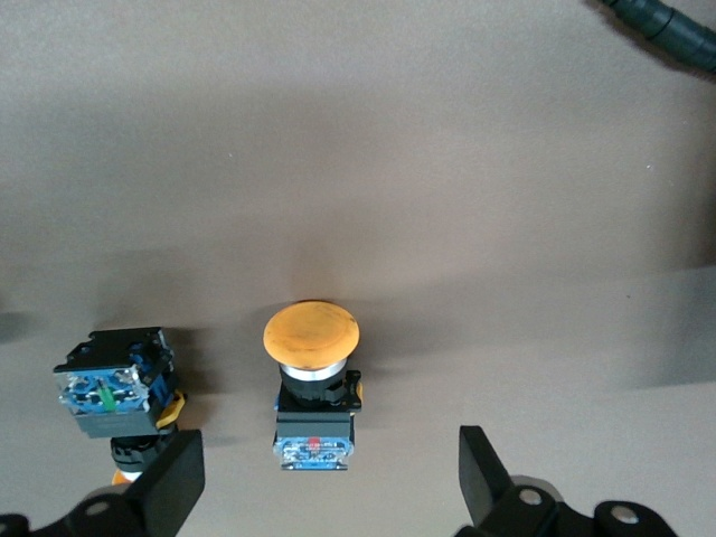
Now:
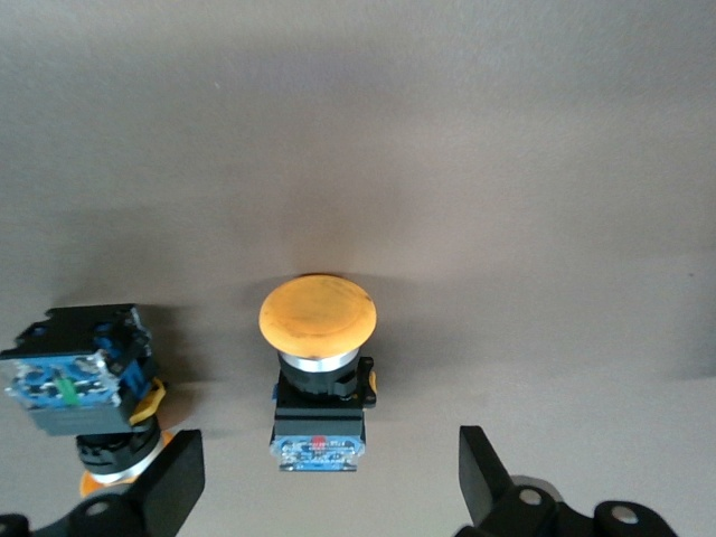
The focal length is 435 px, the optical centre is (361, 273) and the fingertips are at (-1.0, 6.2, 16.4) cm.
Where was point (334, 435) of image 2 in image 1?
[327, 436]
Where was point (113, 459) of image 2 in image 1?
[141, 458]
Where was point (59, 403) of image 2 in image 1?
[100, 409]
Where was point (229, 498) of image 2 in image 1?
[239, 500]
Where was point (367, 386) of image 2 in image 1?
[354, 394]
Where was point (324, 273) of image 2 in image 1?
[318, 299]
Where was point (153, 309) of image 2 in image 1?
[176, 331]
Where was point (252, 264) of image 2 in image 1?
[258, 293]
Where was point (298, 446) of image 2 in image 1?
[296, 447]
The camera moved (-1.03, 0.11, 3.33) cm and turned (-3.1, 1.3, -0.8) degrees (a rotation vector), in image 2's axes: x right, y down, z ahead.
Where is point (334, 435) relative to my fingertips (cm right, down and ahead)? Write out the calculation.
Match in image 1: (327, 436)
Lens distortion: small
Corrected for the turn = (327, 436) rotated by (3.1, -1.3, 0.8) degrees = (316, 409)
Shift in y = 409 - 435 = -26 px
Pixels from centre = 409 - 273 = 136 px
Depth = (focal length · move down - pixels from centre · move ahead) / shift = (435 · 0.11 - 136 · 3.33) / (-26) = (47.85 - 452.88) / (-26) = -405.03 / (-26) = 15.6 cm
Right of the camera = (x - centre x) · depth / focal length = (334 - 361) · 15.6 / 435 = -1.0 cm
Down from the camera = (y - centre y) · depth / focal length = (435 - 273) · 15.6 / 435 = 5.8 cm
Offset = (right, down, depth) - fingertips = (-1.0, 5.8, 15.6) - (-1.0, 6.2, 16.4) = (0.0, -0.4, -0.8) cm
Would the fingertips close on that exact spot? yes
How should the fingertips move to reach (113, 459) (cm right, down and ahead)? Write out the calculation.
Match in image 1: (141, 458)
Lens distortion: small
Corrected for the turn = (141, 458) rotated by (3.1, -1.3, 0.8) degrees = (131, 430)
Shift in y = 430 - 459 = -29 px
Pixels from centre = 430 - 273 = 157 px
Depth = (focal length · move down - pixels from centre · move ahead) / shift = (435 · 0.11 - 157 · 3.33) / (-29) = (47.85 - 522.81) / (-29) = -474.96 / (-29) = 16.4 cm
Right of the camera ≈ -9.5 cm
Down from the camera ≈ 7.1 cm
Offset = (right, down, depth) - fingertips = (-9.5, 7.1, 16.4) - (-1.0, 6.2, 16.4) = (-8.5, 0.9, 0.0) cm
Would the fingertips close on that exact spot? no
